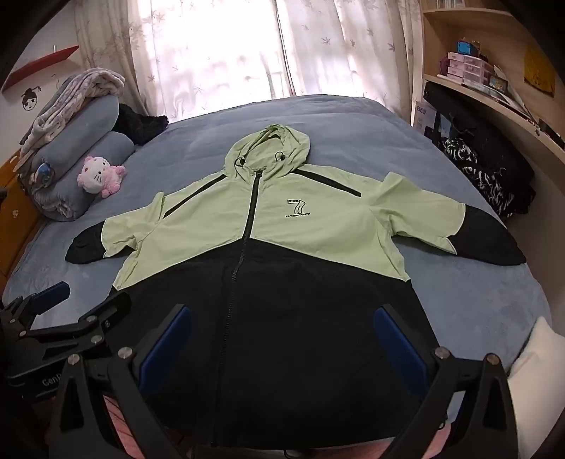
Which of the two, the surface at x=151, y=234 or the surface at x=177, y=341, is further from the camera?
Answer: The surface at x=151, y=234 is the more distant one.
Which of the two, the surface at x=446, y=186 or the surface at x=421, y=115, is further from the camera?
Answer: The surface at x=421, y=115 is the more distant one.
Which of the two, the surface at x=265, y=72 or the surface at x=256, y=194, is further from the camera?
Answer: The surface at x=265, y=72 is the more distant one.
How far does the camera sit from the zipper @ x=249, y=220? No need to be exact.
Answer: About 45 centimeters from the camera.
Estimate the camera's range to the surface at x=251, y=197. No need to be exact.
Answer: The depth is 50 centimeters.
Let me check the distance from the zipper @ x=249, y=220 to the surface at x=256, y=194. No need to be exact.
Answer: Close to 9 centimeters.
